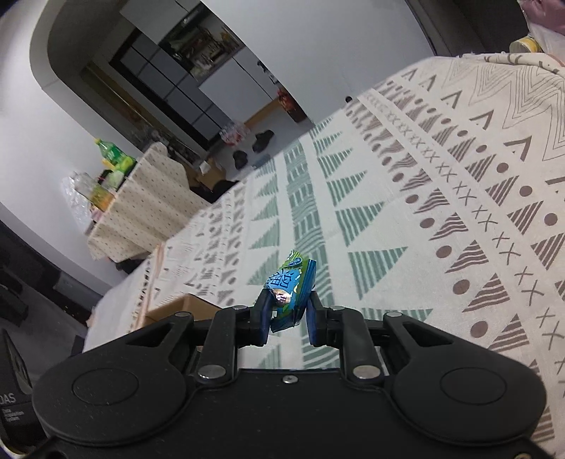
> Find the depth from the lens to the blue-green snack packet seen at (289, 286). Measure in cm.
12.4 centimeters
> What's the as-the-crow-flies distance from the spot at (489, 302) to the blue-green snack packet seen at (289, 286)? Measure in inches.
7.4 inches
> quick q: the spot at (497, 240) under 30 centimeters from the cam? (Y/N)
Y
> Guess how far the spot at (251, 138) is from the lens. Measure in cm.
239.3 centimeters
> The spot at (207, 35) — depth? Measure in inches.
88.5 inches
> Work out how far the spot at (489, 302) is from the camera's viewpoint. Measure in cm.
17.8 centimeters
